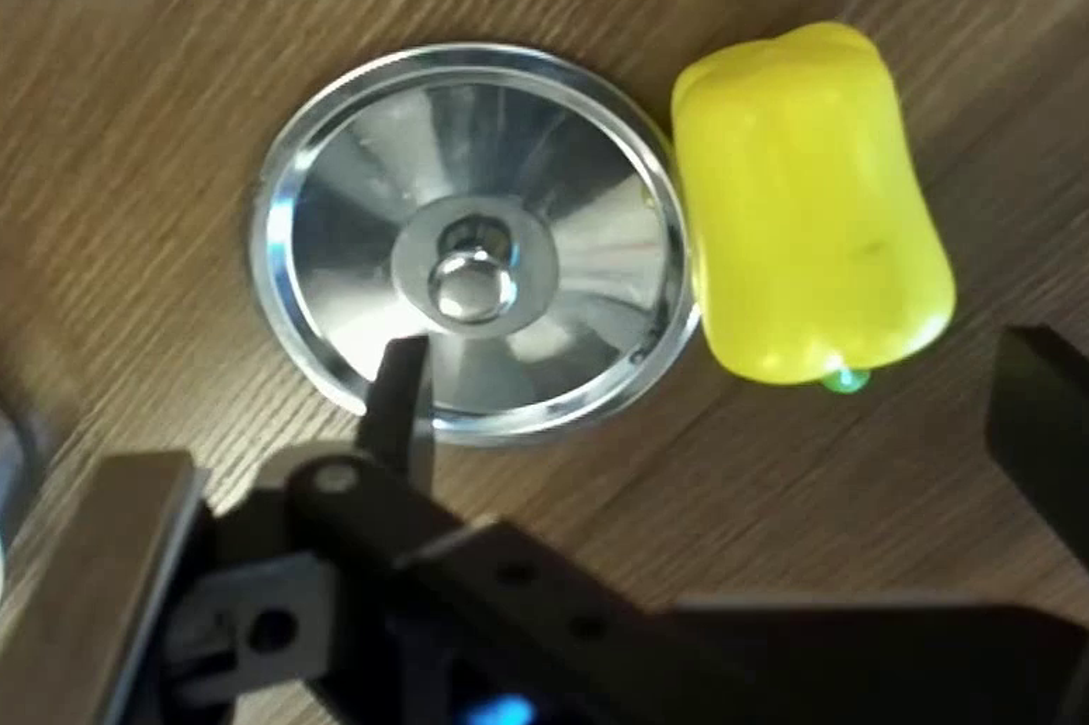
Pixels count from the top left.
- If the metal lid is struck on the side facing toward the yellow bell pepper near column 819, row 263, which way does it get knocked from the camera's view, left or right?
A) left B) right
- A
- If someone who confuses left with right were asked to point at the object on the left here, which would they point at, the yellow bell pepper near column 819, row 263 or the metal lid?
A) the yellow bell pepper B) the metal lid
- A
